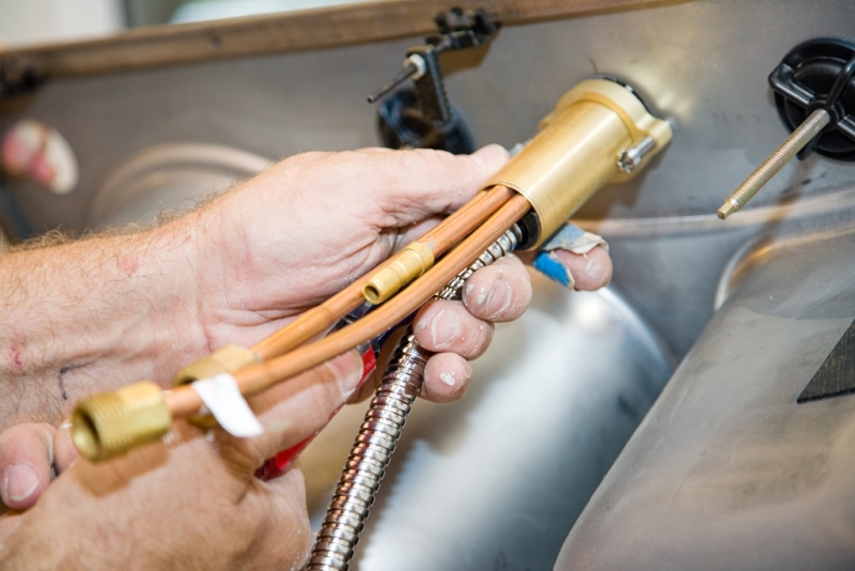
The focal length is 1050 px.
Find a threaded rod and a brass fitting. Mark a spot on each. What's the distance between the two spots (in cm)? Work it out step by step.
Threaded rod: at (775, 161), depth ≈ 41.6 cm
Brass fitting: at (581, 150), depth ≈ 45.6 cm
Gap across the image ≈ 7.2 cm
Depth gap = 45.6 - 41.6 = 4.0 cm
Distance = √(gap across the image² + depth gap²) = √(7.2² + 4.0²) = 8.2 cm
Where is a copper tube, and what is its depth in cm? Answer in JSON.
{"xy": [366, 323], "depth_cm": 37.0}
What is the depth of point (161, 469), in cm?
38.0
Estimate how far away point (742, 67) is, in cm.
45.7
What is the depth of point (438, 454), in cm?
44.8
